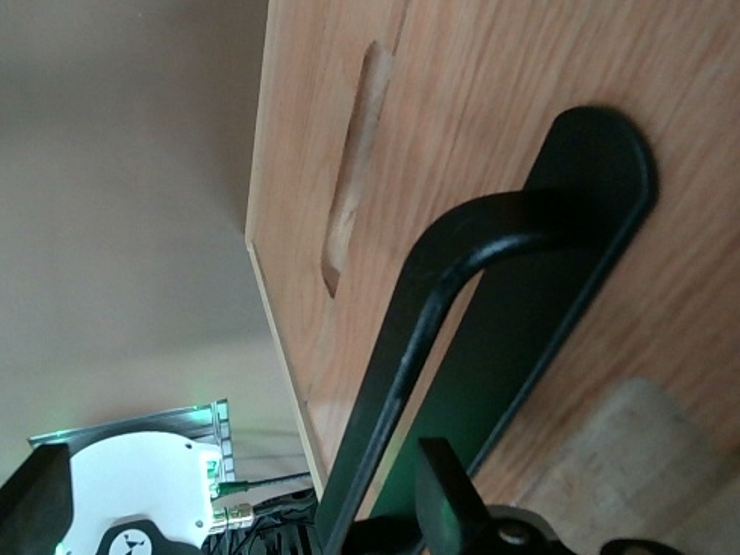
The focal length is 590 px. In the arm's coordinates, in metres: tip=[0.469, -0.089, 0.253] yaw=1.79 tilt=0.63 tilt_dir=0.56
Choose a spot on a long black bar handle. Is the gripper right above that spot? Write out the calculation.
Long black bar handle: pixel (485, 300)
Where the gripper would land: (157, 34)
Offset right in the picture ≈ 0.070 m
Offset up in the picture ≈ 0.028 m (as if seen from straight overhead; perspective puts the point's pixel below the landing spot)
Picture right, in the arm's axes = (cos(yaw), sin(yaw)) = (cos(1.79), sin(1.79)) = (-0.217, 0.976)
Picture up, in the arm's axes = (-sin(yaw), cos(yaw)) = (-0.976, -0.217)
Move = offset right × picture right + offset up × picture up = 0.070 × (-0.217, 0.976) + 0.028 × (-0.976, -0.217) = (-0.043, 0.062) m
Goal = tip + move = (0.469, -0.089) + (-0.043, 0.062) = (0.426, -0.027) m
Length of the move = √((-0.043)² + 0.062²) = 0.075 m
Lined up (within 0.02 m)? 0.075 ≥ 0.02, so no
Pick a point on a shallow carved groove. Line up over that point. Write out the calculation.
Shallow carved groove: pixel (351, 173)
Where the gripper would land: (157, 34)
Offset right in the picture ≈ 0.072 m
Offset up in the picture ≈ -0.009 m
Picture right, in the arm's axes = (cos(yaw), sin(yaw)) = (cos(1.79), sin(1.79)) = (-0.217, 0.976)
Picture up, in the arm's axes = (-sin(yaw), cos(yaw)) = (-0.976, -0.217)
Move = offset right × picture right + offset up × picture up = 0.072 × (-0.217, 0.976) + (-0.009) × (-0.976, -0.217) = (-0.007, 0.072) m
Goal = tip + move = (0.469, -0.089) + (-0.007, 0.072) = (0.462, -0.017) m
Length of the move = √((-0.007)² + 0.072²) = 0.072 m
Lined up already (within 0.02 m)? 0.072 ≥ 0.02, so no
